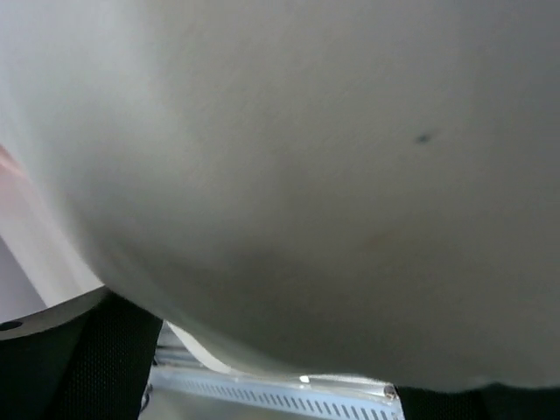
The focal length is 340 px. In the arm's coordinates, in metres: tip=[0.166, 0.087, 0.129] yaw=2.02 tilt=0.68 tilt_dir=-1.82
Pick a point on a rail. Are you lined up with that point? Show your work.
Rail: pixel (280, 395)
Spot straight below the gripper: (360, 180)
Offset right in the picture: about -0.064 m
Offset up in the picture: about -0.288 m
Picture right, in the arm's axes = (cos(yaw), sin(yaw)) = (cos(2.02), sin(2.02)) = (-0.434, 0.901)
Picture up, in the arm's axes = (-sin(yaw), cos(yaw)) = (-0.901, -0.434)
Move = offset right * picture right + offset up * picture up = -0.064 * (-0.434, 0.901) + (-0.288) * (-0.901, -0.434) = (0.287, 0.067) m
Goal = tip + move = (0.166, 0.087) + (0.287, 0.067) = (0.453, 0.154) m
Length of the move = sqrt(0.287^2 + 0.067^2) = 0.295 m
Lined up (within 0.02 m)? 0.295 >= 0.02, so no
